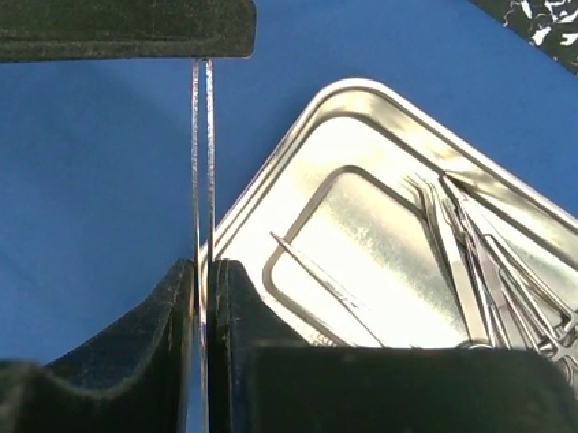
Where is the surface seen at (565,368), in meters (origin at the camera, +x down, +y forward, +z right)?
(0.088, 0.329, 0.159)

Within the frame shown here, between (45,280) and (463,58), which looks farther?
(463,58)

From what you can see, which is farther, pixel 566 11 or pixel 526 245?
pixel 566 11

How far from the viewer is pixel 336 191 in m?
0.329

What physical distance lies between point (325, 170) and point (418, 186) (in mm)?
57

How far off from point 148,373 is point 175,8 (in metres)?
0.082

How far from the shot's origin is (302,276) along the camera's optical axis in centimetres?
32.2

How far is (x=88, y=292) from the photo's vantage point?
1.009 ft

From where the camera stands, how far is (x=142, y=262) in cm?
31.3

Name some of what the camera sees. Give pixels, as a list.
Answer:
- slender steel forceps (201, 176)

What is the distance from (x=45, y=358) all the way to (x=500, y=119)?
0.309 m

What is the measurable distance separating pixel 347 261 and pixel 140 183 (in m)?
0.133

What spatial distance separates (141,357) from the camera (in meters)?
0.077

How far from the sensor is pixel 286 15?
338 millimetres

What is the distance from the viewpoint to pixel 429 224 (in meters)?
0.331

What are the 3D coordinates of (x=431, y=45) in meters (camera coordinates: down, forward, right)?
(-0.107, 0.344, 0.088)

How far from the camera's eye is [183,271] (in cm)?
12.8

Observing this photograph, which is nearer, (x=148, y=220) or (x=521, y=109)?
(x=148, y=220)
